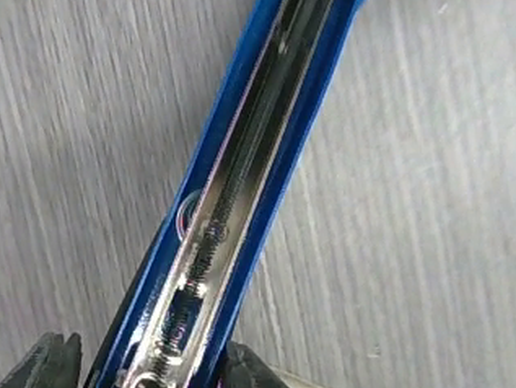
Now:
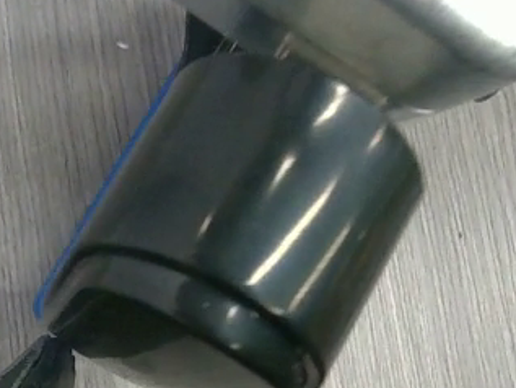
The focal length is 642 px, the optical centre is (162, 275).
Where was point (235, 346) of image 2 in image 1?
moved
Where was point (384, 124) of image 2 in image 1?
moved
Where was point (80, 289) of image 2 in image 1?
moved
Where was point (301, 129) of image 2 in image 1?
moved
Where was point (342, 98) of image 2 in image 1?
moved
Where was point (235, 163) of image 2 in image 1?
moved
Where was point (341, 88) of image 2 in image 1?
moved
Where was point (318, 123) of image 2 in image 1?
moved
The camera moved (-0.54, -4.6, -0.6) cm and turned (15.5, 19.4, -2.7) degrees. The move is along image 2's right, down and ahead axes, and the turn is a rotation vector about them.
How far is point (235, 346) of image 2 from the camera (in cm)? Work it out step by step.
Match in image 1: it moved, so can't triangulate
Depth ≈ 7.0 cm
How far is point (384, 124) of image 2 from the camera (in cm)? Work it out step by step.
Match in image 1: it moved, so can't triangulate
Depth ≈ 6.8 cm
